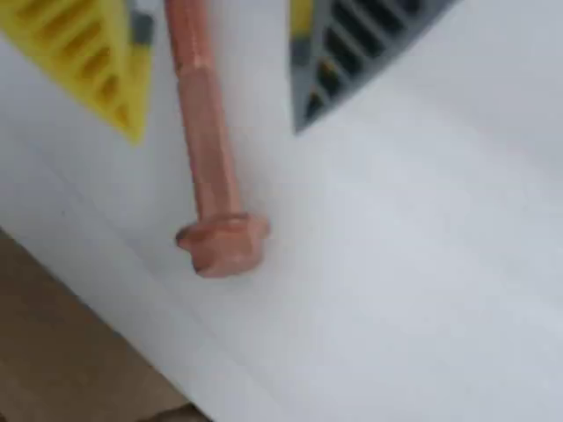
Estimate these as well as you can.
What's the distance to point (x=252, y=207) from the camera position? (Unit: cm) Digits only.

18

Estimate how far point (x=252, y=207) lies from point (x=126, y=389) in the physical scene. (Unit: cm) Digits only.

10

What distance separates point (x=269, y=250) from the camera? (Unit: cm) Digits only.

18

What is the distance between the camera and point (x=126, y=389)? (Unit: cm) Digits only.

17

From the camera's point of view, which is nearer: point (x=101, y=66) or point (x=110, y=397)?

point (x=101, y=66)

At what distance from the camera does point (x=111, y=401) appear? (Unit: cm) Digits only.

17

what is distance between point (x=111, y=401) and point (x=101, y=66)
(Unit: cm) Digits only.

14

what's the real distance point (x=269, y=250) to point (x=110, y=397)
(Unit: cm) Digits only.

9

